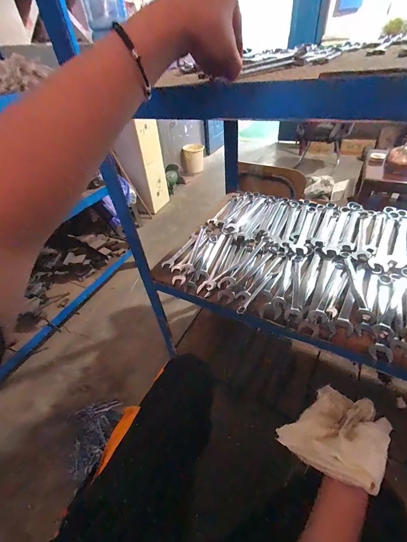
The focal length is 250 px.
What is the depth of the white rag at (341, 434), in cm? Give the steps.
Edges: (276, 428), (384, 475)
Actual size parallel to the image plane ~ 21.8 cm
Apparent size = sqrt((384 - 276)**2 + (475 - 428)**2) = 118 px
Distance = focal length * actual size / apparent size = 250 * 21.8 / 118 = 46.2 cm
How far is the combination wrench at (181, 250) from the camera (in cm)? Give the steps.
Edges: (162, 267), (197, 234)
Actual size parallel to the image plane ~ 15.7 cm
Apparent size = sqrt((197 - 162)**2 + (267 - 234)**2) = 48 px
Distance = focal length * actual size / apparent size = 250 * 15.7 / 48 = 81.8 cm
